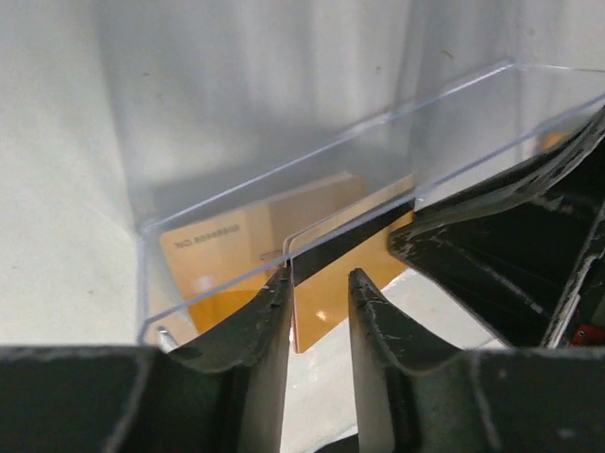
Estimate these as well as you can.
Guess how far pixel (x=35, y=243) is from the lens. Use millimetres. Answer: The camera is 153 mm from pixel (x=35, y=243).
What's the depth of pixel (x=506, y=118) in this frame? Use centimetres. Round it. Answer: I'd say 21 cm.
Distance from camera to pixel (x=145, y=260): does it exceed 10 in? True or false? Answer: False.
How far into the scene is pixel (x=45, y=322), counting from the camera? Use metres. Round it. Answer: 0.17 m.
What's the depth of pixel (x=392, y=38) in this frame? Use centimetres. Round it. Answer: That's 17 cm.
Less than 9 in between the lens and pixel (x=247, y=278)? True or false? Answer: True.
